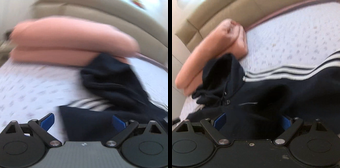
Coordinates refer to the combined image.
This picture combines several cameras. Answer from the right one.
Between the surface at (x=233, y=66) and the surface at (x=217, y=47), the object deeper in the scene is the surface at (x=217, y=47).
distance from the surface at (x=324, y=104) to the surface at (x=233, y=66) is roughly 32.5cm
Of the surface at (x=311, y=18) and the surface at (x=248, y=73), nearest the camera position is the surface at (x=248, y=73).
